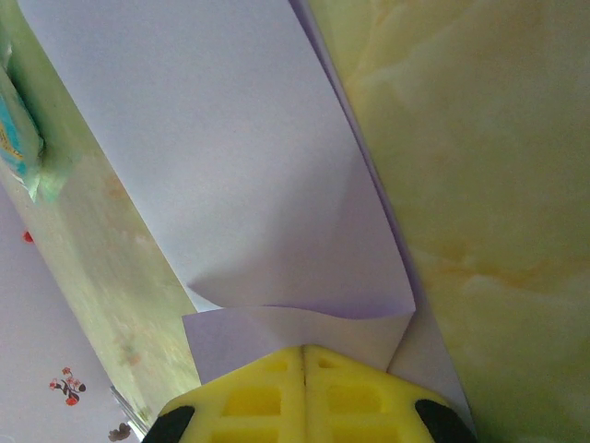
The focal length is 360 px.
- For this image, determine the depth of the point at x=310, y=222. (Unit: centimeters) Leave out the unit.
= 7.3
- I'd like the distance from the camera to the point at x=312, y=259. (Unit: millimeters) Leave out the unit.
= 77
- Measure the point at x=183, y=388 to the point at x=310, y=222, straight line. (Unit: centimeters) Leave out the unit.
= 19.6
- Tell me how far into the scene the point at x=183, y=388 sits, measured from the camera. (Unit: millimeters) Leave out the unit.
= 222
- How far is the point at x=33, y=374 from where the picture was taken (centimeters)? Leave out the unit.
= 61.4
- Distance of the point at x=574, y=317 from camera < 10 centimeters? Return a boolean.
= True
